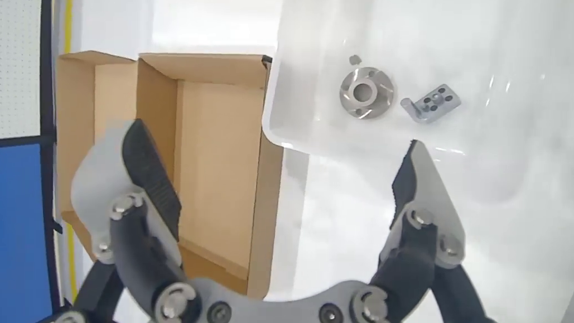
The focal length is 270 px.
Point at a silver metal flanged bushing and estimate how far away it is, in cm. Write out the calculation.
Pixel: (366, 88)
Opposite edges: (339, 93), (394, 93)
Size in pixels = 394 − 339 = 55 px
Actual size ≈ 5.3 cm
Distance = focal length × actual size / size in pixels = 270 × 5.3 / 55 = 26.0 cm
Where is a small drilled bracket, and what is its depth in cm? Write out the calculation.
Pixel: (443, 100)
Opposite edges: (427, 94), (437, 119)
Size in pixels = √((437 − 427)² + (119 − 94)²) = 27 px
Actual size ≈ 2.5 cm
Distance = focal length × actual size / size in pixels = 270 × 2.5 / 27 = 25.0 cm
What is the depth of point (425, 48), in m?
0.251
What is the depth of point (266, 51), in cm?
33.2
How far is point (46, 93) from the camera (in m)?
1.137
